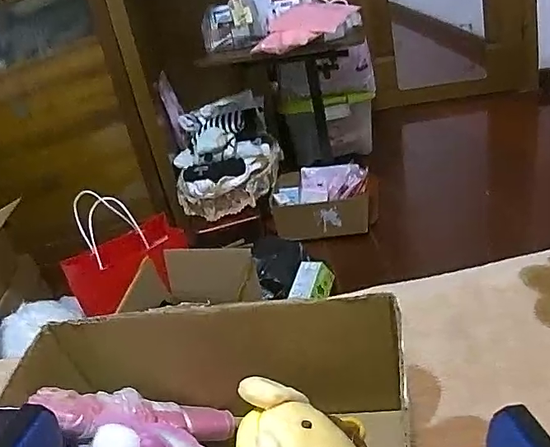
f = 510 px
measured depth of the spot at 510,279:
0.398 m
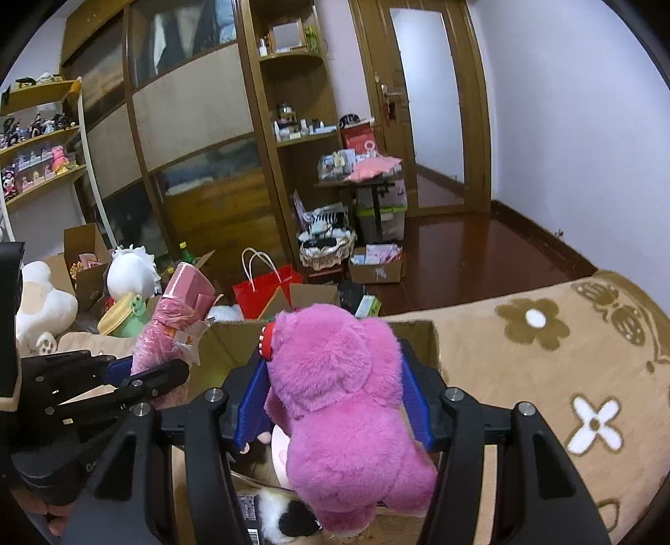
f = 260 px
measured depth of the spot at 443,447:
0.062 m
